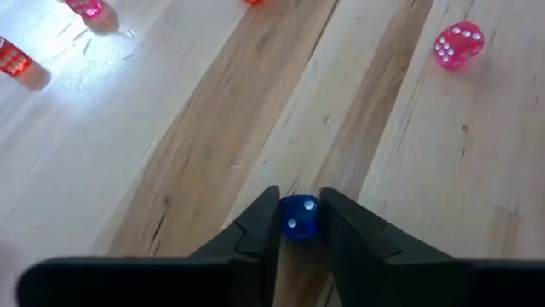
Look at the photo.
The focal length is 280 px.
- width (the pink die @ 457,44): 2.2 cm
- object width the small translucent blue die @ 299,217: 1.2 cm
- the pink die @ 457,44 distance from viewpoint: 10.9 cm
- the small translucent blue die @ 299,217 distance from viewpoint: 8.8 cm
